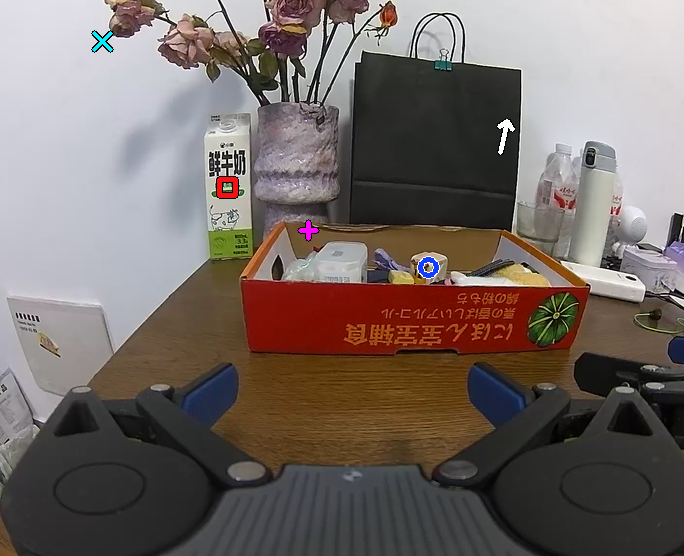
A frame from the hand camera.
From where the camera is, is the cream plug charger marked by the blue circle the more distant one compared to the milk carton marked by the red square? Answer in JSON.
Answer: {"estimate": false}
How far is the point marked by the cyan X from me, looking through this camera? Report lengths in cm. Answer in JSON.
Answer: {"estimate_cm": 52.2}
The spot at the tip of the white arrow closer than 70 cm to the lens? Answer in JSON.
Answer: {"estimate": true}
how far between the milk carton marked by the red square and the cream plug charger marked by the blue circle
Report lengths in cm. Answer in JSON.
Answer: {"estimate_cm": 32.8}
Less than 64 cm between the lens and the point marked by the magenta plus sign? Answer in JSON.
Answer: {"estimate": true}
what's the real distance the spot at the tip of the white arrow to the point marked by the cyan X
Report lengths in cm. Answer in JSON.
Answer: {"estimate_cm": 81.4}
